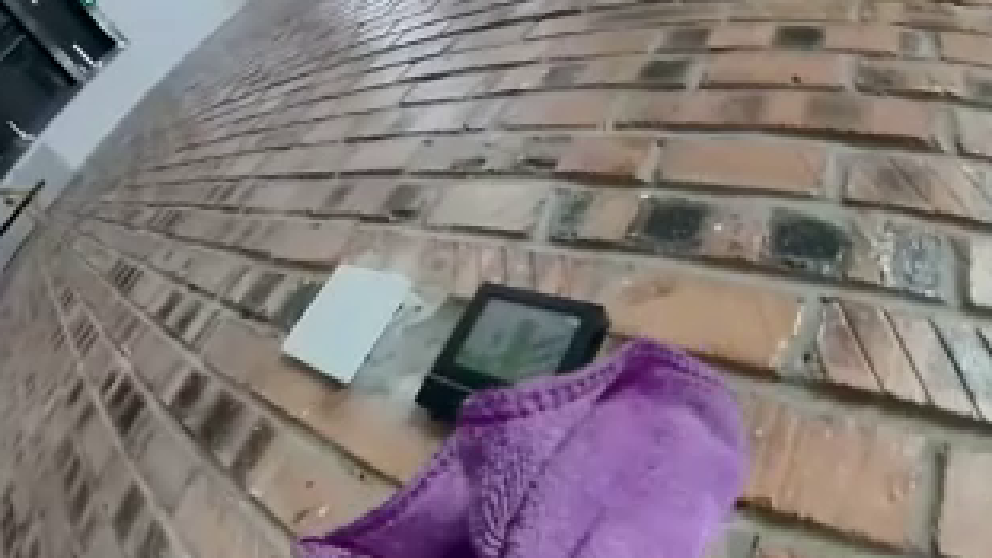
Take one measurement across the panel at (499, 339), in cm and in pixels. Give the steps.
Real size ≈ 9.6 cm
Edges: (432, 368), (585, 303)
Size in the image = √((585 − 432)² + (368 − 303)²) = 166 px
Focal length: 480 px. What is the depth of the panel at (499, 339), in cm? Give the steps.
Distance from the camera = focal length × real size / size in the image = 480 × 9.6 / 166 = 27.8 cm
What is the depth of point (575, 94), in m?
0.41
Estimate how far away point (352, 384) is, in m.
0.32
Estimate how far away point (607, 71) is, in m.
0.41
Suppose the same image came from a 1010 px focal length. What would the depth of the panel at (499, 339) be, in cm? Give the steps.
Distance from the camera = focal length × real size / size in the image = 1010 × 9.6 / 166 = 58.4 cm
